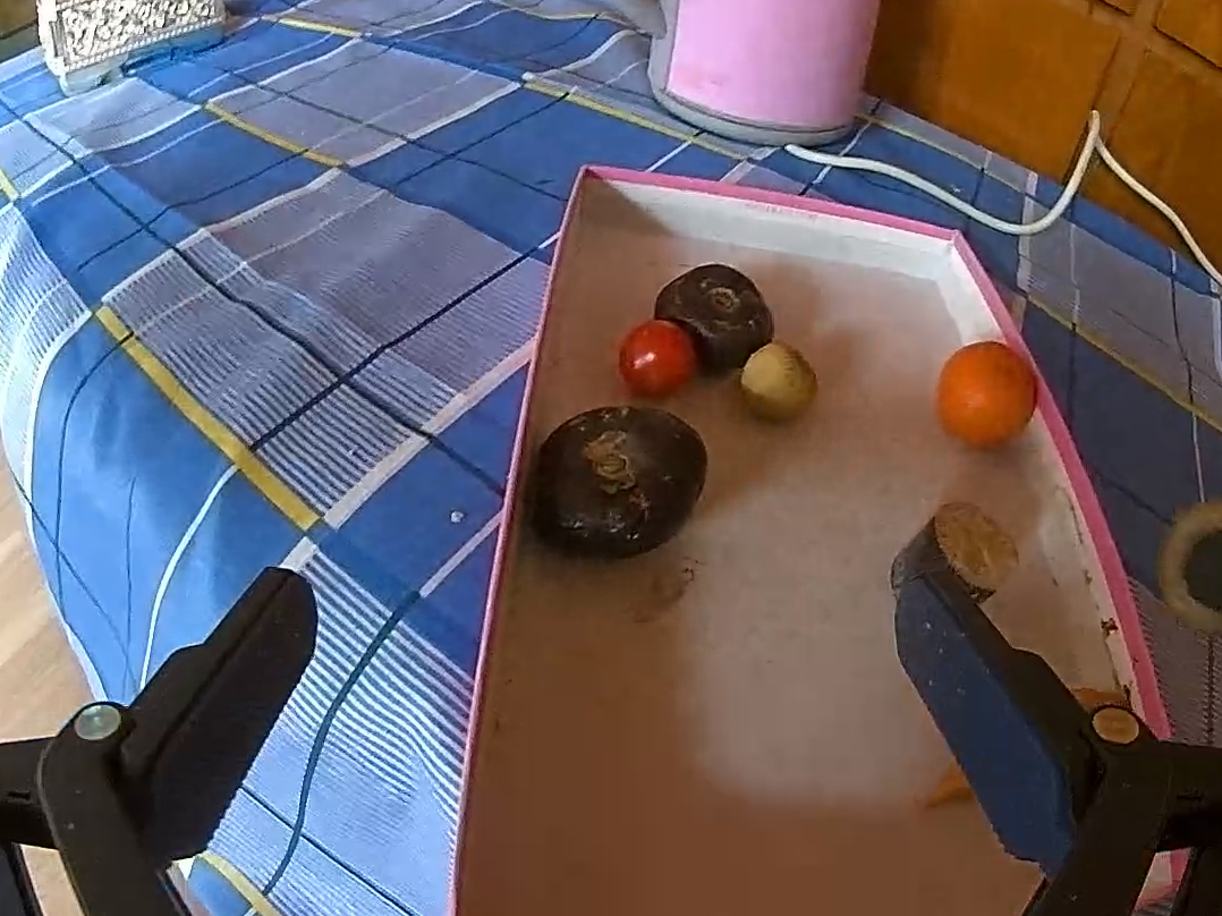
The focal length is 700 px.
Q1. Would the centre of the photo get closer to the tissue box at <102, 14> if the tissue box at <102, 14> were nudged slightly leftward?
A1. no

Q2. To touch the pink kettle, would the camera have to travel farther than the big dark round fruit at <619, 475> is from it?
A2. yes

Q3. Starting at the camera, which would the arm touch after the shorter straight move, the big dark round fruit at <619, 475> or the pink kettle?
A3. the big dark round fruit

